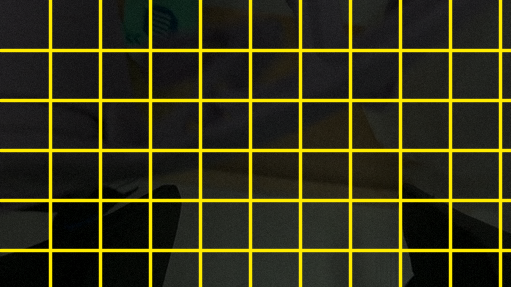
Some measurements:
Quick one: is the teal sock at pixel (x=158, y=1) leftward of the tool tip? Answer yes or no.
Yes
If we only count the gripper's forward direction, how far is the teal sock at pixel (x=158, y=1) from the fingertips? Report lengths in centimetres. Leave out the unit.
36
